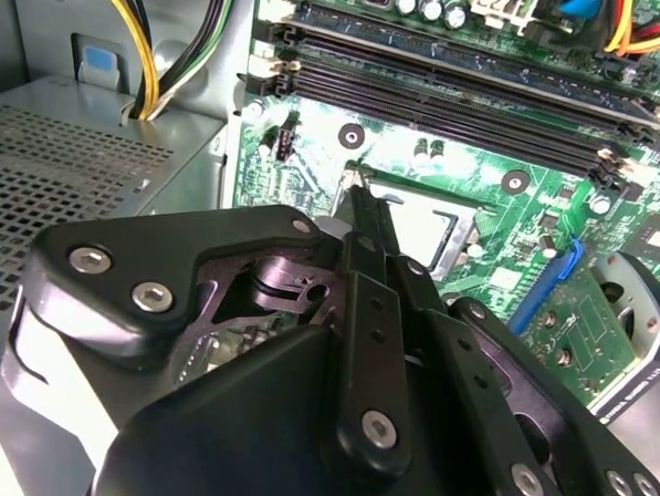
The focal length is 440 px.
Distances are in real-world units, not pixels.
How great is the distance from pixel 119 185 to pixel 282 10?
0.269 ft

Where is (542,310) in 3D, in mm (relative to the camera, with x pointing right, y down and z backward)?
(104, 31, -212)

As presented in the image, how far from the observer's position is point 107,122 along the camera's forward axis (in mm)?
181

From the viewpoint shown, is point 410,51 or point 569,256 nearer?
point 410,51

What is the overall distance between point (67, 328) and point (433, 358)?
2.68 inches

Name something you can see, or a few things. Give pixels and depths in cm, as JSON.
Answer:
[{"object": "green motherboard", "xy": [399, 147], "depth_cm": 19.2}]

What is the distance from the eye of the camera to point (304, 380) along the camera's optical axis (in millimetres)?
75

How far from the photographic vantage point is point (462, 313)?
0.116m

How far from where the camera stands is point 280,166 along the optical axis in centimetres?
20.6

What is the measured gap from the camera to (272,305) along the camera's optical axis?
115 millimetres

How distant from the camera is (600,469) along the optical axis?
79mm

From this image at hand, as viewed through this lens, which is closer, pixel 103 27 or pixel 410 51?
pixel 410 51

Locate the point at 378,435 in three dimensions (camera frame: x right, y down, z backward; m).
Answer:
(0.007, 0.027, -0.063)

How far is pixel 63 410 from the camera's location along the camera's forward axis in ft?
0.226

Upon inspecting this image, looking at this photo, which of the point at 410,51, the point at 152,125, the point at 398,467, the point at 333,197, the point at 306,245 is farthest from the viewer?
the point at 333,197

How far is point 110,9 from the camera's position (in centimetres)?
18.5

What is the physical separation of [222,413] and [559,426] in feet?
0.233

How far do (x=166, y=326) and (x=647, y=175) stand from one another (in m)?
0.176
